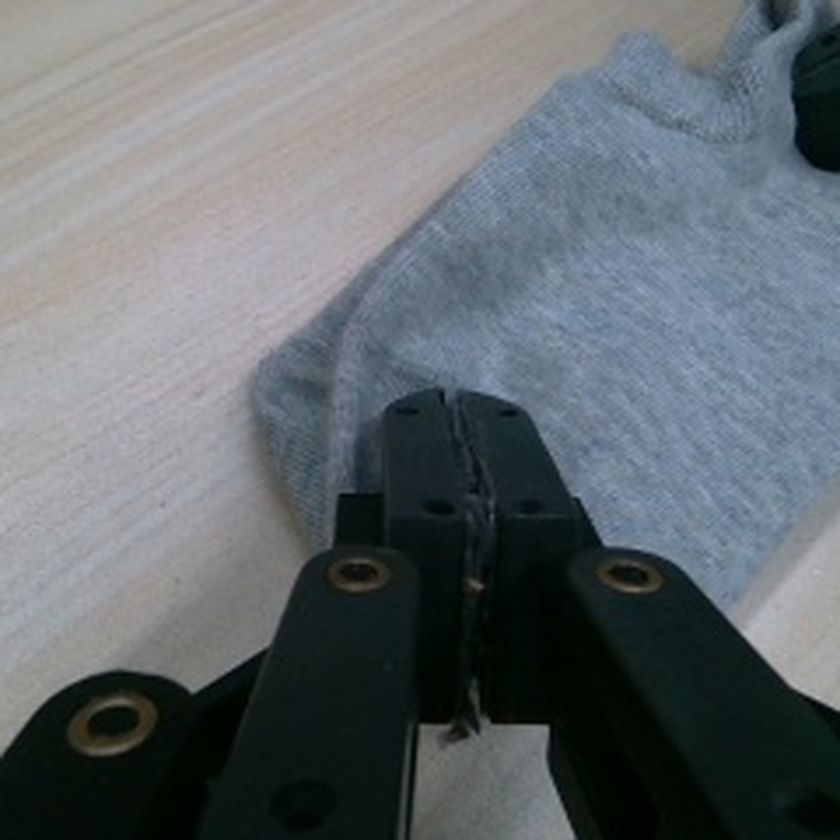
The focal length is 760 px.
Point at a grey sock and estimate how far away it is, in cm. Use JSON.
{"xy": [701, 295], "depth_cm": 13.5}
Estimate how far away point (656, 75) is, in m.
0.164
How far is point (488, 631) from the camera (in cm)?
7.9
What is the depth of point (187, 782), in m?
0.058
